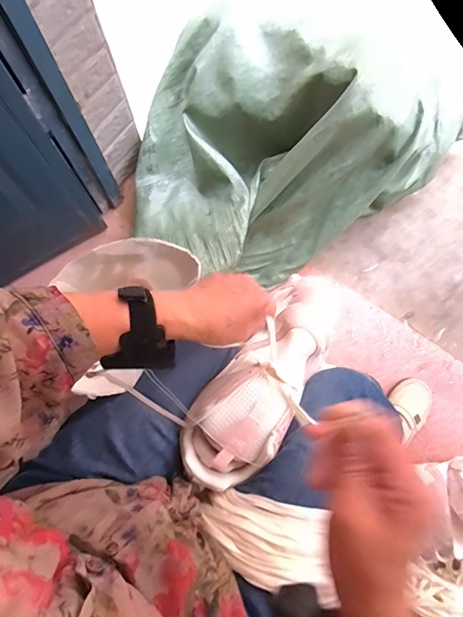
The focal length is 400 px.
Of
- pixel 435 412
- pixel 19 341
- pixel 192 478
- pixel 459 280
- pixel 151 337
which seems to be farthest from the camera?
pixel 459 280

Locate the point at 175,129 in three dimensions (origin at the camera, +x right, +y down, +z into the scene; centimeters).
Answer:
(-14.0, -44.4, 101.7)

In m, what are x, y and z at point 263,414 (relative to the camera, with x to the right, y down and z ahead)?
(0.035, 0.117, 0.436)

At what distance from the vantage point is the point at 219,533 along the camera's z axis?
16.15 inches

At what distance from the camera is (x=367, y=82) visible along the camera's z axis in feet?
2.581

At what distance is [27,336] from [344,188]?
0.800m

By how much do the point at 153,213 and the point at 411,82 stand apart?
610mm

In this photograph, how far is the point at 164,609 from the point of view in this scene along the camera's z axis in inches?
11.57

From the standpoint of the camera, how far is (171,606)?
0.970ft

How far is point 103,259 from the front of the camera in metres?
0.461

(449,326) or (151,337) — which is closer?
(151,337)

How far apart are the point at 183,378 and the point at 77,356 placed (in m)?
0.171

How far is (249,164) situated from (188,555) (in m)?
0.877

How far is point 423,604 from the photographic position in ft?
2.275

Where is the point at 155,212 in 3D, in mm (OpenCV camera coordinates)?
(-182, -230, 973)

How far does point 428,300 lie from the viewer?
989 mm

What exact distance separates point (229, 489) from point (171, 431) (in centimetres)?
9.3

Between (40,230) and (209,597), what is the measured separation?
2.649 ft

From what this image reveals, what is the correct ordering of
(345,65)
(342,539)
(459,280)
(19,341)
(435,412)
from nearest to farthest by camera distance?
(342,539) → (19,341) → (345,65) → (435,412) → (459,280)

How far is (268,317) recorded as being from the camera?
1.360 ft

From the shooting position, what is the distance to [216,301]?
353mm

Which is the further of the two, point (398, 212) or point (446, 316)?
point (398, 212)

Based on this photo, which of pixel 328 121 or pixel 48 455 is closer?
pixel 48 455
